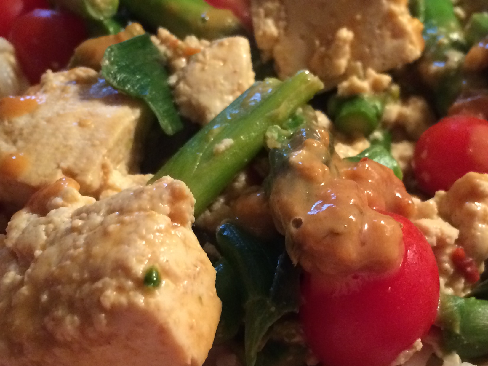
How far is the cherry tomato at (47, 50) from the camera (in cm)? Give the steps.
Opposite edges: (15, 57), (83, 20)
Physical size ~ 2.5 cm
Size in pixels = sqrt((83 - 15)**2 + (57 - 20)**2) = 77 px
Focal length ~ 810 px
Distance from the camera = focal length * physical size / size in pixels = 810 * 2.5 / 77 = 26.3 cm
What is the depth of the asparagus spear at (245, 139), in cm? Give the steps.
Opposite edges: (319, 79), (194, 209)
Physical size ~ 3.6 cm
Size in pixels = sqrt((319 - 194)**2 + (209 - 79)**2) = 180 px
Distance from the camera = focal length * physical size / size in pixels = 810 * 3.6 / 180 = 16.2 cm
